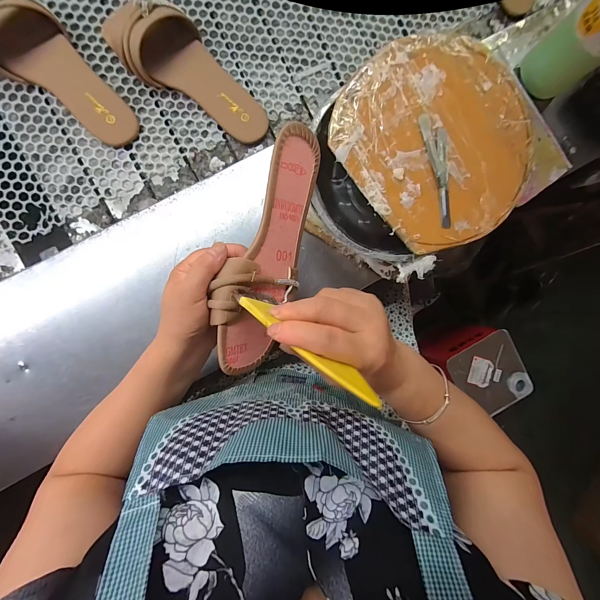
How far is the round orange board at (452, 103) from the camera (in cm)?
33.7
